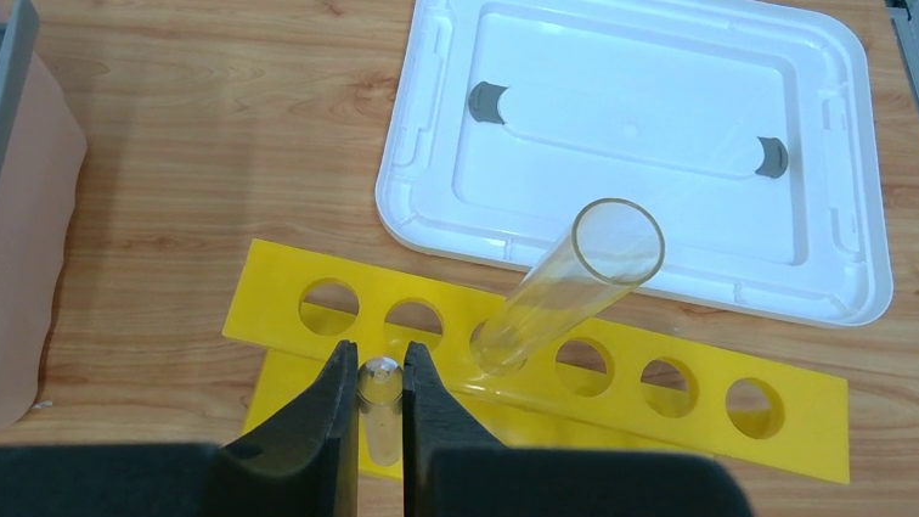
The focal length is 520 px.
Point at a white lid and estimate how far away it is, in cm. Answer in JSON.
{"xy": [638, 146], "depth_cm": 32.3}
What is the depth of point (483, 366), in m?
0.186
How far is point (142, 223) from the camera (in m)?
0.291
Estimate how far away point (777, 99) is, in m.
0.342
